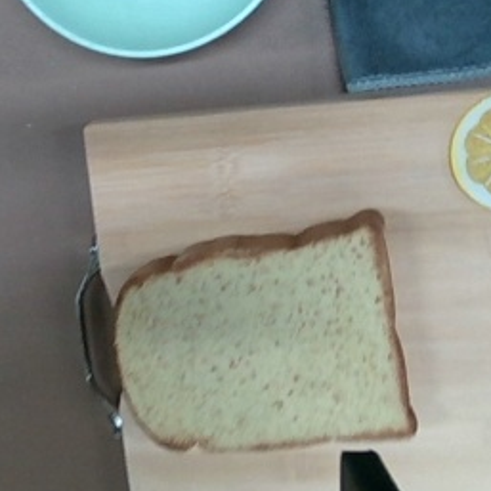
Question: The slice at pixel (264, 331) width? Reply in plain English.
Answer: The real width of the slice at pixel (264, 331) is roughly 13.9 centimetres.

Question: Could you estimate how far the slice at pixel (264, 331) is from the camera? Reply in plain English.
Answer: From the lens, the slice at pixel (264, 331) is about 36.7 centimetres away.

